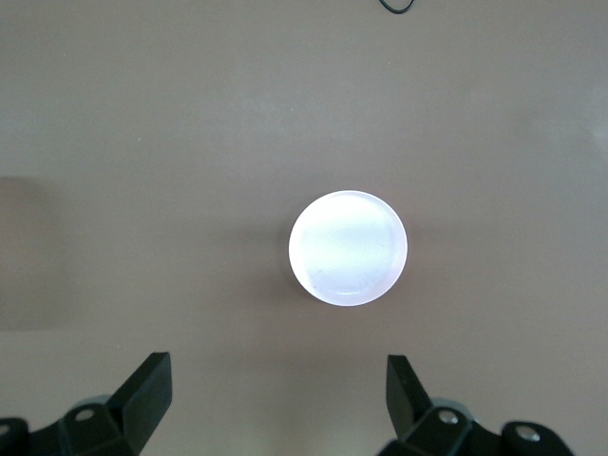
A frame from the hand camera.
From the wrist camera, does the white plate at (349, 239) show up left or right of the gripper?

right

How far to go forward till I'm level with the white plate in inches?

16.8

